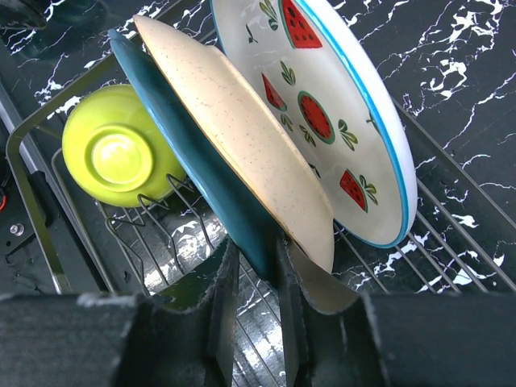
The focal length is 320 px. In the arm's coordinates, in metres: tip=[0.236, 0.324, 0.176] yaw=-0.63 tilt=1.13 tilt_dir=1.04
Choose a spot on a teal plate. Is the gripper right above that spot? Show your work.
Teal plate: pixel (253, 230)
Where the gripper would land: (257, 238)
Error right in the image ≈ 0.003 m
Error up in the image ≈ 0.001 m
Image right, in the arm's axes = (cos(yaw), sin(yaw)) = (cos(-0.63), sin(-0.63)) = (0.808, -0.589)
Image up, in the arm's axes = (-sin(yaw), cos(yaw)) = (0.589, 0.808)
Move = error right * image right + error up * image up = 0.003 * (0.808, -0.589) + 0.001 * (0.589, 0.808) = (0.003, -0.001) m
Target = tip + move = (0.236, 0.324) + (0.003, -0.001) = (0.239, 0.323) m
Distance to move = sqrt(0.003^2 + (-0.001)^2) = 0.003 m
Lined up (within 0.02 m)? 0.003 < 0.02, so yes
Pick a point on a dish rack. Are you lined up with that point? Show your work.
Dish rack: pixel (445, 255)
Where the gripper would land: (257, 238)
Error right in the image ≈ 0.136 m
Error up in the image ≈ -0.001 m
Image right, in the arm's axes = (cos(yaw), sin(yaw)) = (cos(-0.63), sin(-0.63)) = (0.808, -0.589)
Image up, in the arm's axes = (-sin(yaw), cos(yaw)) = (0.589, 0.808)
Move = error right * image right + error up * image up = 0.136 * (0.808, -0.589) + (-0.001) * (0.589, 0.808) = (0.109, -0.081) m
Target = tip + move = (0.236, 0.324) + (0.109, -0.081) = (0.345, 0.243) m
Distance to move = sqrt(0.109^2 + (-0.081)^2) = 0.136 m
Lined up (within 0.02 m)? 0.136 >= 0.02, so no
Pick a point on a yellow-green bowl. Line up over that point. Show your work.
Yellow-green bowl: pixel (117, 153)
Where the gripper would land: (257, 238)
Error right in the image ≈ -0.116 m
Error up in the image ≈ 0.071 m
Image right, in the arm's axes = (cos(yaw), sin(yaw)) = (cos(-0.63), sin(-0.63)) = (0.808, -0.589)
Image up, in the arm's axes = (-sin(yaw), cos(yaw)) = (0.589, 0.808)
Move = error right * image right + error up * image up = -0.116 * (0.808, -0.589) + 0.071 * (0.589, 0.808) = (-0.052, 0.126) m
Target = tip + move = (0.236, 0.324) + (-0.052, 0.126) = (0.184, 0.450) m
Distance to move = sqrt((-0.052)^2 + 0.126^2) = 0.136 m
Lined up already (within 0.02 m)? 0.136 >= 0.02, so no
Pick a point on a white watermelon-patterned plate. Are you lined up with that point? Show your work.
White watermelon-patterned plate: pixel (314, 89)
Where the gripper would land: (257, 238)
Error right in the image ≈ 0.030 m
Error up in the image ≈ 0.084 m
Image right, in the arm's axes = (cos(yaw), sin(yaw)) = (cos(-0.63), sin(-0.63)) = (0.808, -0.589)
Image up, in the arm's axes = (-sin(yaw), cos(yaw)) = (0.589, 0.808)
Move = error right * image right + error up * image up = 0.030 * (0.808, -0.589) + 0.084 * (0.589, 0.808) = (0.074, 0.050) m
Target = tip + move = (0.236, 0.324) + (0.074, 0.050) = (0.310, 0.374) m
Distance to move = sqrt(0.074^2 + 0.050^2) = 0.089 m
Lined up (within 0.02 m)? 0.089 >= 0.02, so no
